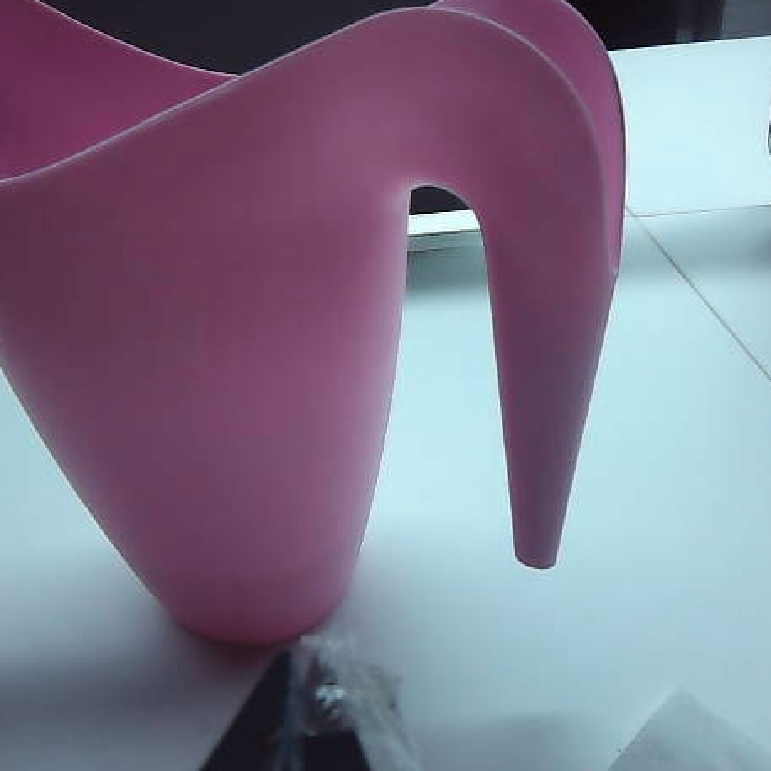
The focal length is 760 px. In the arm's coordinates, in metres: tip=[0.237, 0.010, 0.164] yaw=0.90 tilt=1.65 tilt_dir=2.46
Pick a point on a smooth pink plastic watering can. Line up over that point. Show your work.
Smooth pink plastic watering can: at (249, 317)
Spot straight below the gripper: below the picture
Offset right in the picture ≈ -0.023 m
Offset up in the picture ≈ 0.102 m
Picture right, in the arm's axes = (cos(yaw), sin(yaw)) = (cos(0.90), sin(0.90)) = (0.622, 0.783)
Picture up, in the arm's axes = (-sin(yaw), cos(yaw)) = (-0.783, 0.622)
Move = offset right × picture right + offset up × picture up = -0.023 × (0.622, 0.783) + 0.102 × (-0.783, 0.622) = (-0.094, 0.045) m
Goal = tip + move = (0.237, 0.010) + (-0.094, 0.045) = (0.143, 0.055) m
Length of the move = √((-0.094)² + 0.045²) = 0.104 m
Lined up before moving (within 0.02 m)? 0.104 ≥ 0.02, so no
